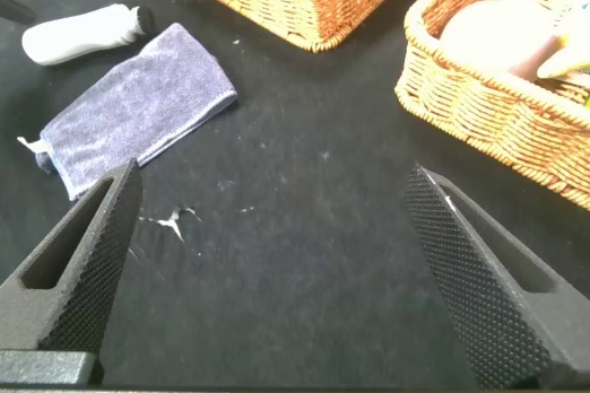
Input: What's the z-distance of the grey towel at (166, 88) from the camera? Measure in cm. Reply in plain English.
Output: The range from the camera to the grey towel at (166, 88) is 32.7 centimetres.
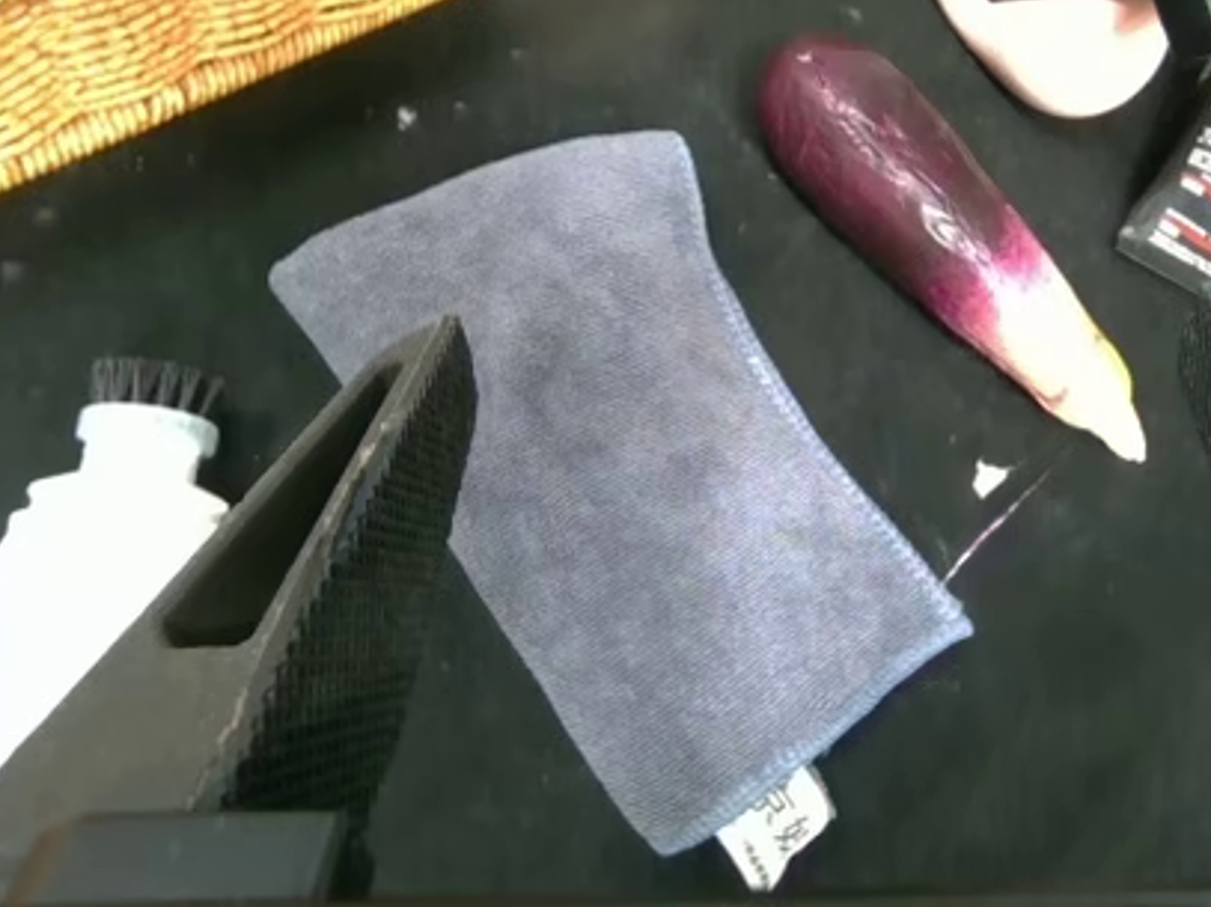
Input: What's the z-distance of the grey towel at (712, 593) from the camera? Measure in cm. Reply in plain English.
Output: The range from the camera to the grey towel at (712, 593) is 23.4 centimetres.
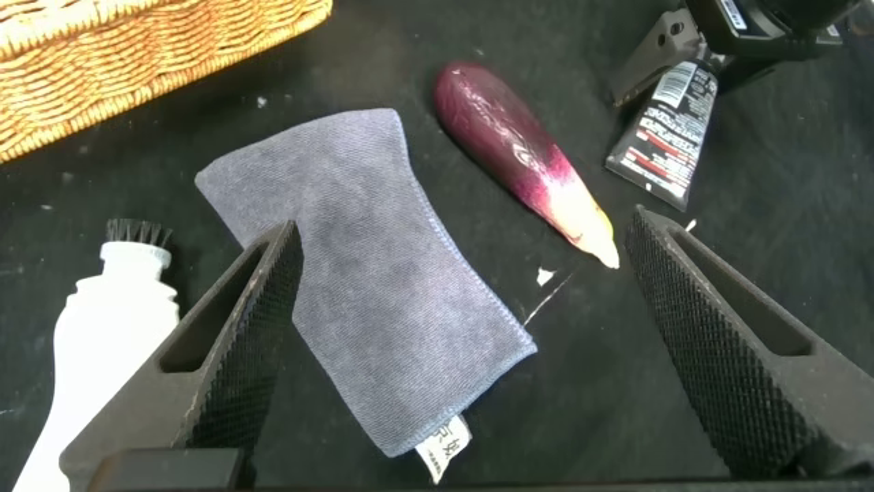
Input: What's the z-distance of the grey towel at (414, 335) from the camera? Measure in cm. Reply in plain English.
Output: The range from the camera to the grey towel at (414, 335) is 22.3 centimetres.
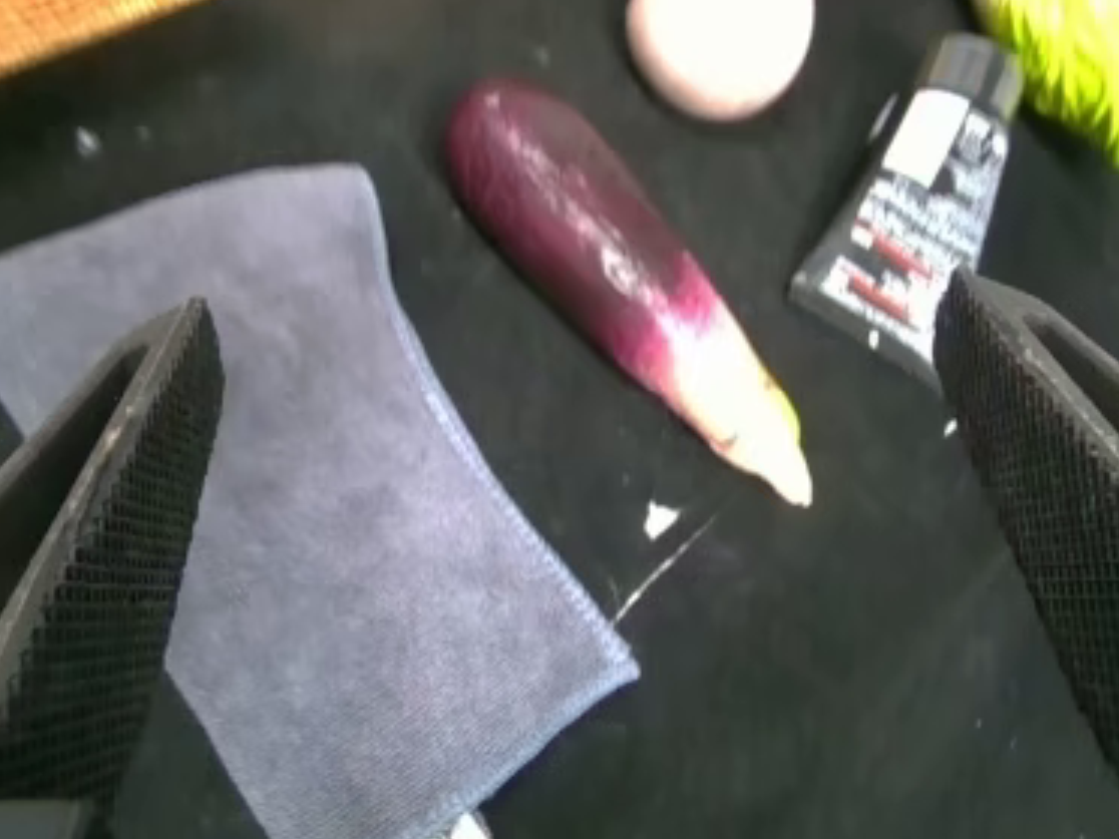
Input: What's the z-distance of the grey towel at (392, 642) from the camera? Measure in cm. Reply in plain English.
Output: The range from the camera to the grey towel at (392, 642) is 23.6 centimetres.
